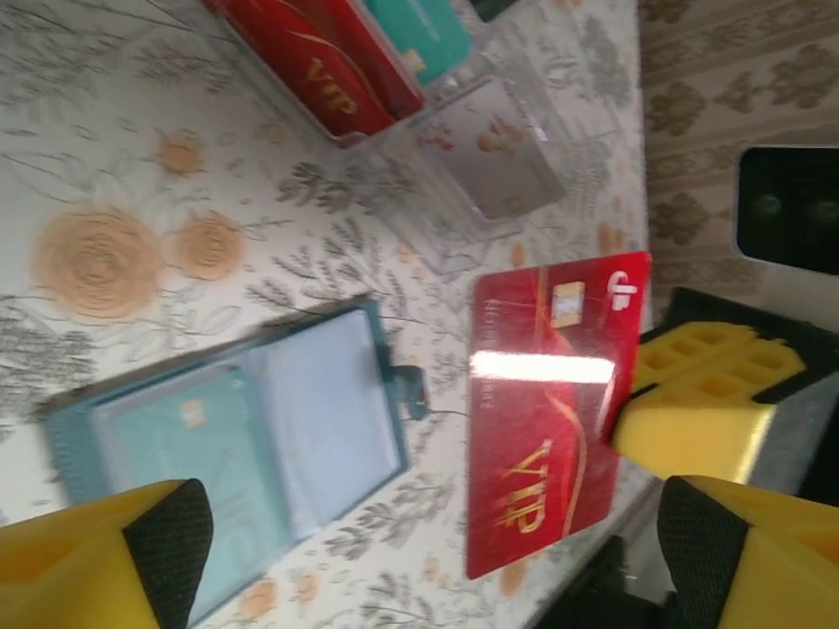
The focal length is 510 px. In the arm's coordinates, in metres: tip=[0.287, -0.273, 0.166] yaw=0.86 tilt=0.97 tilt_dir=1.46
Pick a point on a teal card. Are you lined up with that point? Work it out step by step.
Teal card: at (197, 433)
Going straight down, the gripper lands at: (136, 421)
Gap right in the image ≈ 0.022 m
Gap up in the image ≈ -0.007 m
Image right, in the arm's axes = (cos(yaw), sin(yaw)) = (cos(0.86), sin(0.86)) = (0.652, 0.758)
Image up, in the arm's axes = (-sin(yaw), cos(yaw)) = (-0.758, 0.652)
Move = gap right · image right + gap up · image up = 0.022 · (0.652, 0.758) + (-0.007) · (-0.758, 0.652) = (0.020, 0.012) m
New position = tip + move = (0.287, -0.273) + (0.020, 0.012) = (0.307, -0.261) m
Length of the move = √(0.020² + 0.012²) = 0.023 m
Lined up (within 0.02 m)? 0.023 ≥ 0.02, so no
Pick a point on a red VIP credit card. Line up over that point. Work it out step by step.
Red VIP credit card: at (557, 406)
Going straight down, the gripper lands at: (136, 421)
Gap right in the image ≈ 0.048 m
Gap up in the image ≈ 0.012 m
Image right, in the arm's axes = (cos(yaw), sin(yaw)) = (cos(0.86), sin(0.86)) = (0.652, 0.758)
Image up, in the arm's axes = (-sin(yaw), cos(yaw)) = (-0.758, 0.652)
Move = gap right · image right + gap up · image up = 0.048 · (0.652, 0.758) + 0.012 · (-0.758, 0.652) = (0.022, 0.044) m
New position = tip + move = (0.287, -0.273) + (0.022, 0.044) = (0.309, -0.229) m
Length of the move = √(0.022² + 0.044²) = 0.049 m
Already lined up (within 0.02 m)? 0.049 ≥ 0.02, so no
